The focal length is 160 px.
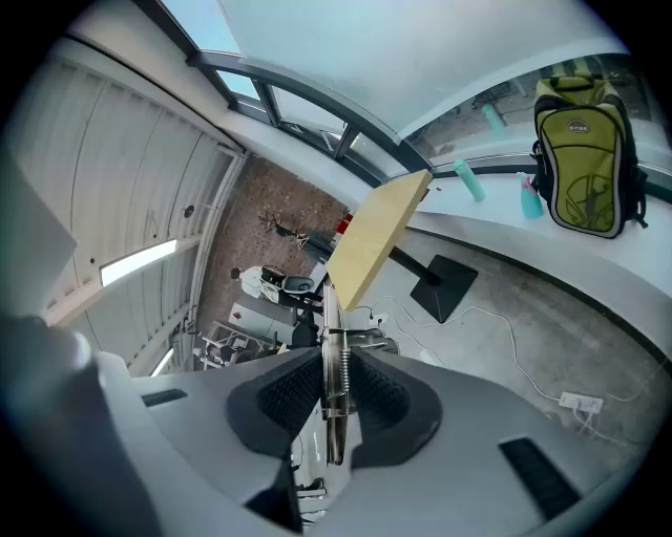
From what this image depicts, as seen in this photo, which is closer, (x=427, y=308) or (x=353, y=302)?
(x=353, y=302)

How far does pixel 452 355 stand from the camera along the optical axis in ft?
2.532

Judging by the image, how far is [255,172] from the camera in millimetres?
2643

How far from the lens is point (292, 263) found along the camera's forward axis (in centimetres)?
338.2

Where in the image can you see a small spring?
(345, 369)

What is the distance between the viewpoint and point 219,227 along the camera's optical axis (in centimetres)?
285.9

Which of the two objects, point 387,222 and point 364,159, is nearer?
point 387,222

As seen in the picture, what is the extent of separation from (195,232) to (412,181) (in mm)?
3952

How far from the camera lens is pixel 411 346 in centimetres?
105.9

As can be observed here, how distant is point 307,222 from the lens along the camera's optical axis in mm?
3146

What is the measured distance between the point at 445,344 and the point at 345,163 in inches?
84.11

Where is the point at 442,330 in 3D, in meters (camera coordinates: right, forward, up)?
(0.701, 0.903, -0.416)

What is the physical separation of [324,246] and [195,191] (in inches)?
103.26

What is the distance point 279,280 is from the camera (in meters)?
2.354

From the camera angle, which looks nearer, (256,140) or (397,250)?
(397,250)

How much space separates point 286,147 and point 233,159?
127.1 cm

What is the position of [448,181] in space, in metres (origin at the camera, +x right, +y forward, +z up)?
(0.748, 0.856, 0.579)

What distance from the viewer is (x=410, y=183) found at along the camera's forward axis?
570 millimetres
